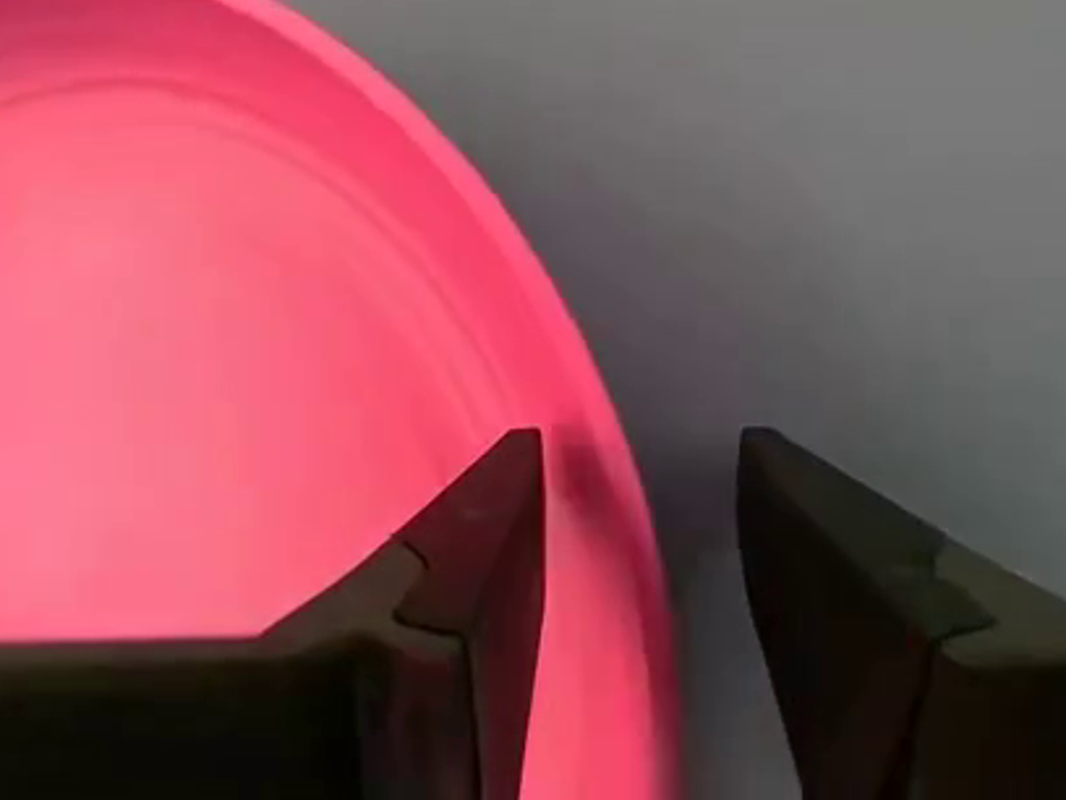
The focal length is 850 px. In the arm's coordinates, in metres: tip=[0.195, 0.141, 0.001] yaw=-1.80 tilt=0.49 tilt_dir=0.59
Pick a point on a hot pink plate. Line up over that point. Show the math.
Hot pink plate: pixel (150, 320)
Going straight down, the gripper lands at: (660, 477)
Gap right in the picture ≈ -0.084 m
Gap up in the picture ≈ 0.020 m
Picture right, in the arm's axes = (cos(yaw), sin(yaw)) = (cos(-1.80), sin(-1.80)) = (-0.227, -0.974)
Picture up, in the arm's axes = (-sin(yaw), cos(yaw)) = (0.974, -0.227)
Move = gap right · picture right + gap up · picture up = -0.084 · (-0.227, -0.974) + 0.020 · (0.974, -0.227) = (0.039, 0.077) m
New position = tip + move = (0.195, 0.141) + (0.039, 0.077) = (0.234, 0.218) m
Length of the move = √(0.039² + 0.077²) = 0.086 m
Lined up before the move (within 0.02 m)? 0.086 ≥ 0.02, so no
